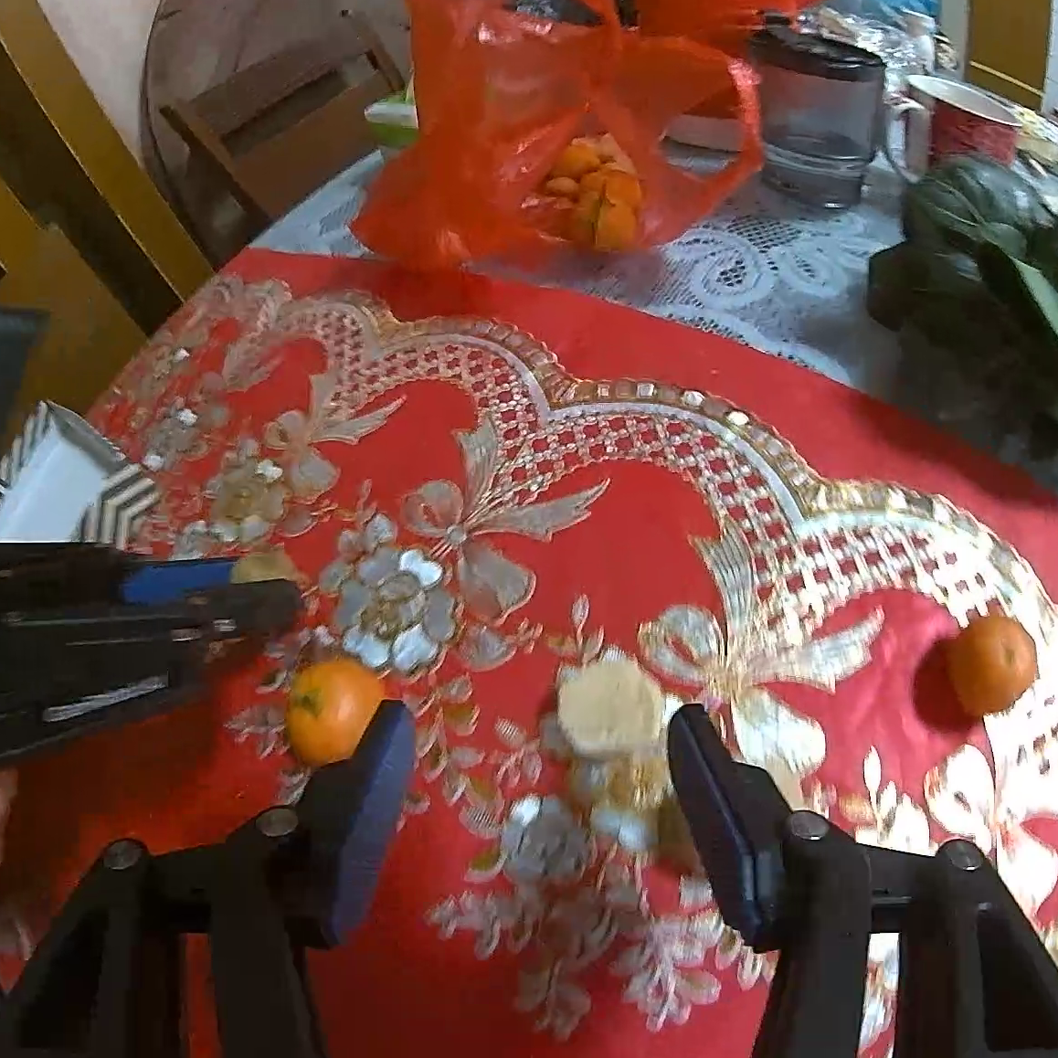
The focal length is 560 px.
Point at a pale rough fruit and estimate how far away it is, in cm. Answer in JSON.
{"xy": [610, 705], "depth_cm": 15.2}
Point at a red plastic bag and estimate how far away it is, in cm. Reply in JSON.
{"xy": [509, 87], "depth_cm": 15.4}
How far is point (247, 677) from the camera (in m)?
0.201
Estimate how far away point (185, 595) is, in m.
0.181
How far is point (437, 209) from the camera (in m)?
0.250
